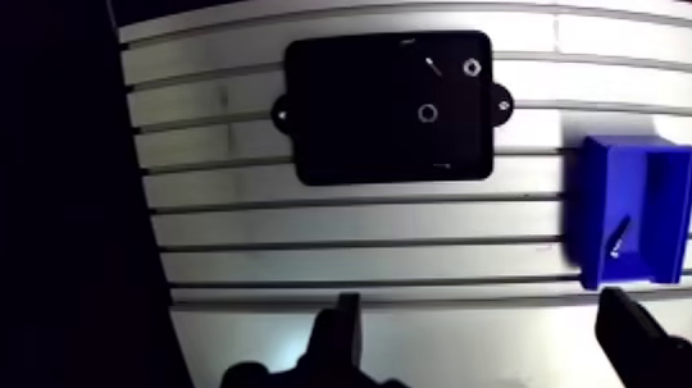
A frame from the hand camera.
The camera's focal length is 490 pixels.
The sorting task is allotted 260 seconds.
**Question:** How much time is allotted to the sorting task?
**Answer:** The sorting task is allotted 260 seconds.

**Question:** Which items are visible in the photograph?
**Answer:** A black tray with small metal parts, a blue bin holding a dark bolt-like part, a slotted pale table and dark gripper fingers are visible.

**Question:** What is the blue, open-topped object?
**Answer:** It is a small storage bin.

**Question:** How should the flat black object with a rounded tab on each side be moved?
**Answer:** It should be kept level so that the small loose parts on it do not slide off.

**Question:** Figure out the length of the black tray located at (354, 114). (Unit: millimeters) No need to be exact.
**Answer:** 240 mm

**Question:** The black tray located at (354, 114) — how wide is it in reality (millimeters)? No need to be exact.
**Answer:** 152 mm

